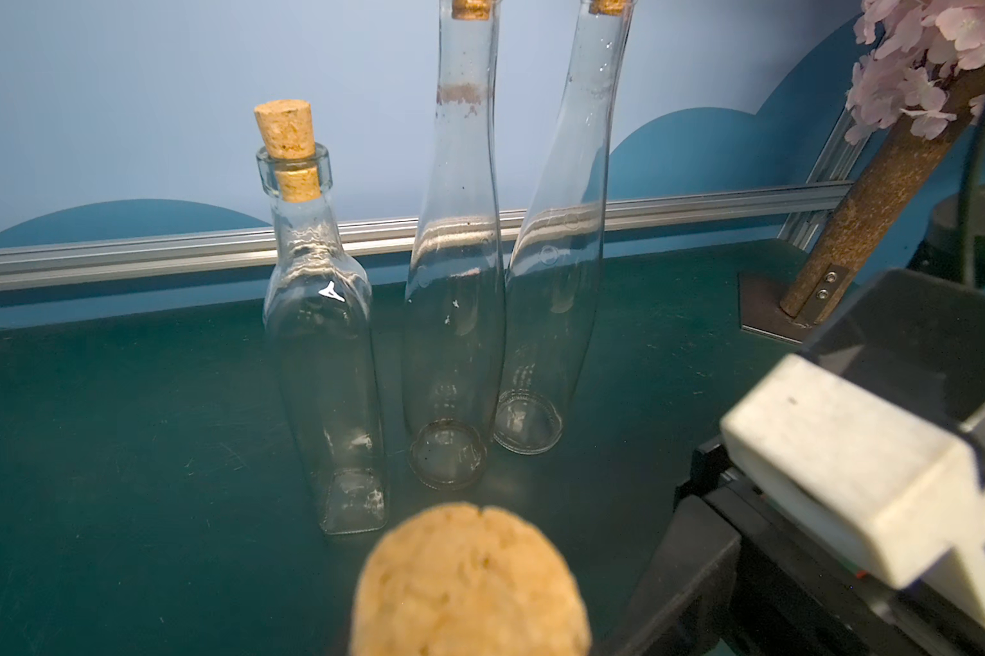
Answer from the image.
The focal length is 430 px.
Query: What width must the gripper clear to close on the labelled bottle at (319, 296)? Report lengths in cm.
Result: Probably around 5.0 cm.
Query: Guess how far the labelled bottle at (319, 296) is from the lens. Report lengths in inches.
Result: 8.0 in or so.
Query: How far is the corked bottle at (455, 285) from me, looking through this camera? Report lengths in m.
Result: I'd estimate 0.244 m.
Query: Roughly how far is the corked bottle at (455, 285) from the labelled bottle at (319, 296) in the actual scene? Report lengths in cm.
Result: About 7.6 cm.
